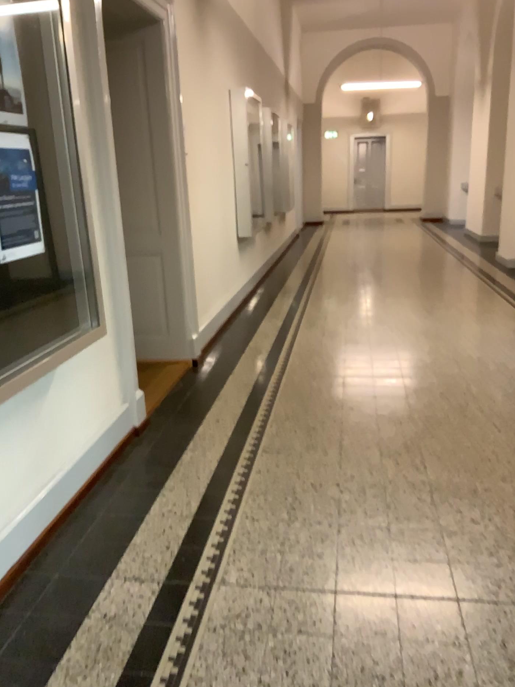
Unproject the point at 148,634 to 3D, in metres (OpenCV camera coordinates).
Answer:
(-0.34, 0.91, 1.86)

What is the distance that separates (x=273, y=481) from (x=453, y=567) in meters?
0.91

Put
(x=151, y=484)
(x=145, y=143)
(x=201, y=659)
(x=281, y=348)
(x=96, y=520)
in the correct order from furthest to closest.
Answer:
(x=281, y=348) > (x=145, y=143) > (x=151, y=484) > (x=96, y=520) > (x=201, y=659)

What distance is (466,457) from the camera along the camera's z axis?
294 centimetres

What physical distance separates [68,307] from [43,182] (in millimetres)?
494

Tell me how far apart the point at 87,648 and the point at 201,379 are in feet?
8.24

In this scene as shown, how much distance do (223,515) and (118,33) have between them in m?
3.15

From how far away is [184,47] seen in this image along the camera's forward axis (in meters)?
4.38

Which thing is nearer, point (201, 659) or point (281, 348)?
point (201, 659)

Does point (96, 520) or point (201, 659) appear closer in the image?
point (201, 659)

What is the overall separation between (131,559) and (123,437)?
40.3 inches

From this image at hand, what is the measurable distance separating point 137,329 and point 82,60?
7.01 feet

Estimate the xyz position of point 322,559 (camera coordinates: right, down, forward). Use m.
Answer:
(0.24, 0.79, 2.19)

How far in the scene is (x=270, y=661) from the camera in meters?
1.74

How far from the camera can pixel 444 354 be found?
14.8 ft

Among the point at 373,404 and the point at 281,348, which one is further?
the point at 281,348

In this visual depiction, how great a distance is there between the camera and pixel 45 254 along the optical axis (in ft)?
7.50

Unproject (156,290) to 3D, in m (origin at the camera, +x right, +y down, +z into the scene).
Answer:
(-0.74, -0.39, 4.37)

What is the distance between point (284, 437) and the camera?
324 centimetres

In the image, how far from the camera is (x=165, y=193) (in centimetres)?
419

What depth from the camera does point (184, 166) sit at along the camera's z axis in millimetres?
4283

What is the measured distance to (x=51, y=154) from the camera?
230cm

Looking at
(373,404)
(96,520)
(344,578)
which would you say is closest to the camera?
(344,578)
